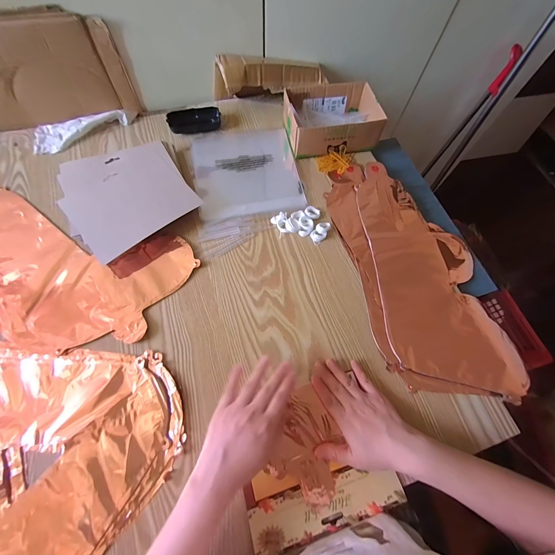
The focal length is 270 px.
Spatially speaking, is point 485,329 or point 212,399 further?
point 485,329

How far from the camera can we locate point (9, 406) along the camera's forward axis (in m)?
0.362

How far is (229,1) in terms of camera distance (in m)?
0.617

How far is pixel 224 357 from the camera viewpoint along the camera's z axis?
1.316 ft

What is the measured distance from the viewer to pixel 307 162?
56.3 cm

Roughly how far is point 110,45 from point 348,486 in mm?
816

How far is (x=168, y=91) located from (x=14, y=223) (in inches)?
16.74

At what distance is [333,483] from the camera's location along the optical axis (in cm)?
34.2

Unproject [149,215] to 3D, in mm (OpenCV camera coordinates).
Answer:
(-232, -112, 486)

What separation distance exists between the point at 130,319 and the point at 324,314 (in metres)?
0.304

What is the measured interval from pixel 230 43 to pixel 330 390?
2.698 feet

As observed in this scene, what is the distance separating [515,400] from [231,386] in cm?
41.2

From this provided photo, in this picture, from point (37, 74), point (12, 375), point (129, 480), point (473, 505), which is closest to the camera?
point (473, 505)

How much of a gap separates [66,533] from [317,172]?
0.651 metres

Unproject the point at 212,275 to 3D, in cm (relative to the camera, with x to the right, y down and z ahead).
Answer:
(-11.1, -0.4, 45.5)

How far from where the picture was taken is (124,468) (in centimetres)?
33.7

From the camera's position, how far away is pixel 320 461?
13.82 inches

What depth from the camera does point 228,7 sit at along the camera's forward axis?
2.045ft

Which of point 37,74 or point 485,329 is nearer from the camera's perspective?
point 485,329

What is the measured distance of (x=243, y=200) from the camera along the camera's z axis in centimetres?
51.6

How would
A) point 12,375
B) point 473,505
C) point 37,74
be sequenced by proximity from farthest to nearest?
1. point 37,74
2. point 12,375
3. point 473,505

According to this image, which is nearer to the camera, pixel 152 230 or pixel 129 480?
pixel 129 480

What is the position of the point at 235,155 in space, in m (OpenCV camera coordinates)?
(-0.088, -0.255, 0.561)
